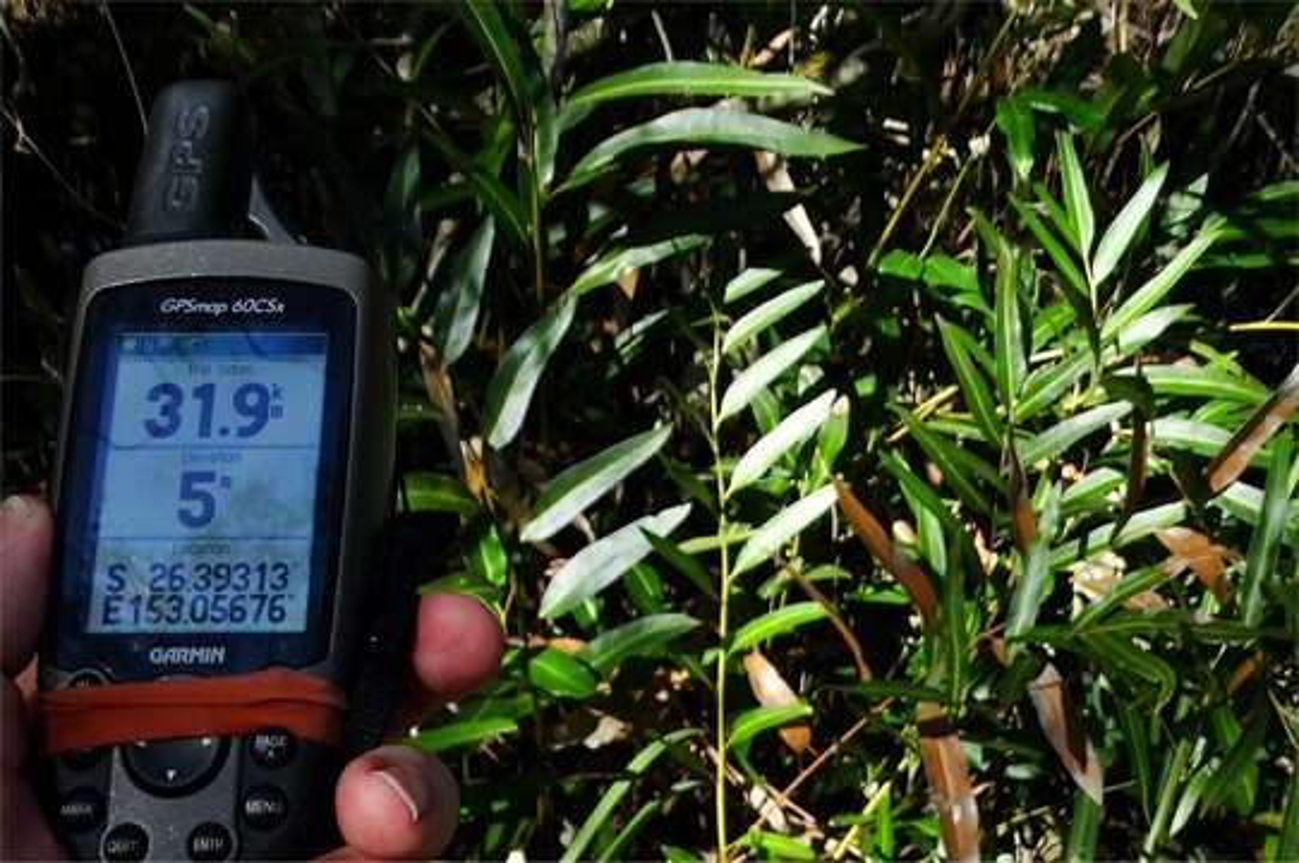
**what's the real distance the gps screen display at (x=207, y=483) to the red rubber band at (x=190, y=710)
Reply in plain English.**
It's about 4.7cm.

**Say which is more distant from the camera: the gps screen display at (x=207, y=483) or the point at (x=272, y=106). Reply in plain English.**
The point at (x=272, y=106) lies farther out.

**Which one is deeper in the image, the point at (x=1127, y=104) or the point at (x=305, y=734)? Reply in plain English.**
Farther: the point at (x=1127, y=104)

